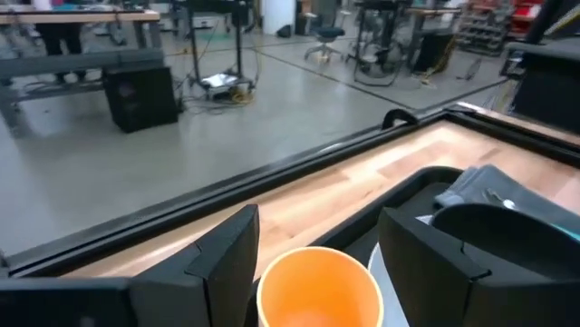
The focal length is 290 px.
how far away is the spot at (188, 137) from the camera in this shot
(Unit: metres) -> It's roughly 2.480 metres from the lens.
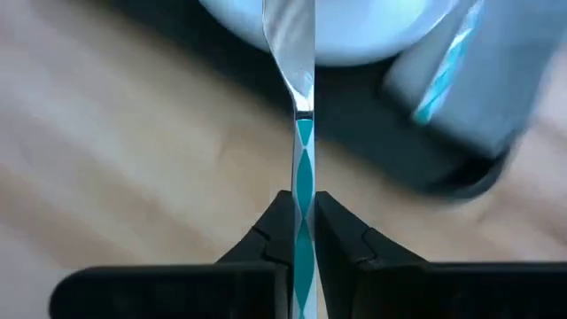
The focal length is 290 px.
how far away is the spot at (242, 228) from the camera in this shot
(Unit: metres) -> It's roughly 0.225 metres from the lens.
